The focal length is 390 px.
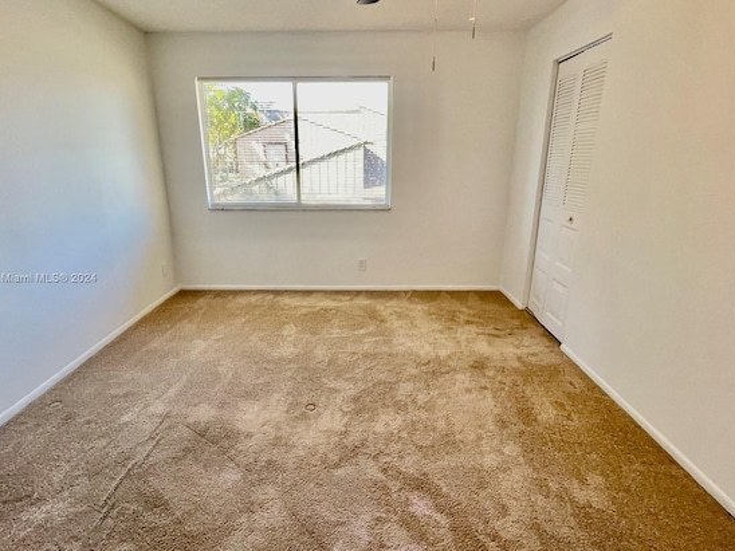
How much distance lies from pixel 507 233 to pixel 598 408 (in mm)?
2093

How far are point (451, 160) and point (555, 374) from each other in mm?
2172

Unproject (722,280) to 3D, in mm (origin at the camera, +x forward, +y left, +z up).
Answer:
(1609, -1413, -23)

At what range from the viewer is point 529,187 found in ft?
11.4

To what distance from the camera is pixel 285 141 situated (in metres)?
3.70

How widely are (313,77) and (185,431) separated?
3086 millimetres

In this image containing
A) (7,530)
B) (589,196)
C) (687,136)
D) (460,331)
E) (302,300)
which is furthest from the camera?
(302,300)

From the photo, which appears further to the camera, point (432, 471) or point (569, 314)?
point (569, 314)

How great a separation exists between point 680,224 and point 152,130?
3.94 m

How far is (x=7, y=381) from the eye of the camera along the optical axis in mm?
1995

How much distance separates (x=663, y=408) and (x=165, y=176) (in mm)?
4155

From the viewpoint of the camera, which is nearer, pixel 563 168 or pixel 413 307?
pixel 563 168

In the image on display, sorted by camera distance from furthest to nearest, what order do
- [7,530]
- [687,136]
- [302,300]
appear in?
1. [302,300]
2. [687,136]
3. [7,530]

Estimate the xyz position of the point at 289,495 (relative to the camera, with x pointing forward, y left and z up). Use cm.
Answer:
(157, 32, -90)

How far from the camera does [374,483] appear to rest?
1653 millimetres

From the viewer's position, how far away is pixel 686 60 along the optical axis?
1.81 meters

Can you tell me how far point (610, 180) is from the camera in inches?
92.1

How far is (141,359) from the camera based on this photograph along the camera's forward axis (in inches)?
104

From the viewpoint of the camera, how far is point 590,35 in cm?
256

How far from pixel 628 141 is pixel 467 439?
1.82m

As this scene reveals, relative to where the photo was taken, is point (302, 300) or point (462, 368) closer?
point (462, 368)

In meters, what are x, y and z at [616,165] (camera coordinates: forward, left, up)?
(2.29, -1.42, 0.63)

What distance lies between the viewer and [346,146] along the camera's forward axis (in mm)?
3751
